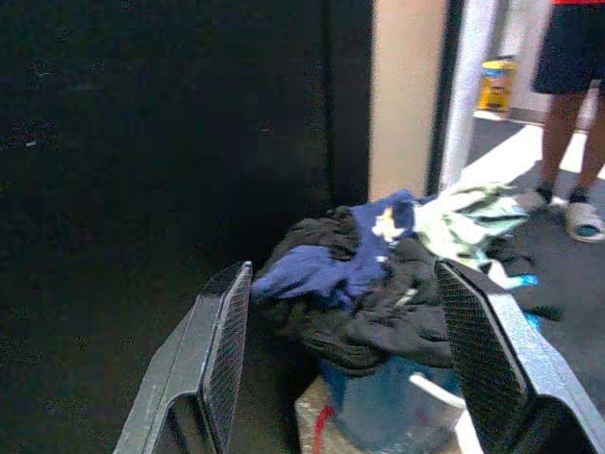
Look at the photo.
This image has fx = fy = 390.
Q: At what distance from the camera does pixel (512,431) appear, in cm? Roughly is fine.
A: approximately 7 cm
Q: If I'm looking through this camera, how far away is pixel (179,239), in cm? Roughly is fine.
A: approximately 45 cm
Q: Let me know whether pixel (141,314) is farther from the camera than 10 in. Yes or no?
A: yes
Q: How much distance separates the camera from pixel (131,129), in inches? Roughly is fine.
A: approximately 14 in
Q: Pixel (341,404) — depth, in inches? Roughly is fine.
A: approximately 24 in
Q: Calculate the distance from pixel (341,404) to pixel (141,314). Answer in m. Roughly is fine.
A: approximately 0.33 m
